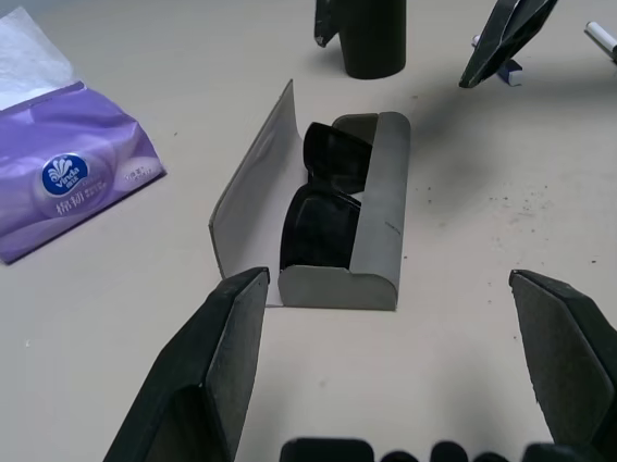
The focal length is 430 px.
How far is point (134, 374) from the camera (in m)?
0.19
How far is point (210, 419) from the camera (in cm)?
8.0
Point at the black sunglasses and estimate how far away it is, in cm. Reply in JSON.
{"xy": [323, 188], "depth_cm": 23.8}
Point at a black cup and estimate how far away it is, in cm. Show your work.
Position in the image: (372, 22)
Opposite edges: (340, 26), (405, 26)
Size in the image = 405 − 340 = 65 px
Actual size ≈ 5.9 cm
Depth = focal length × actual size ÷ size in the image = 430 × 5.9 ÷ 65 = 39.0 cm
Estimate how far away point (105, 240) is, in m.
0.27
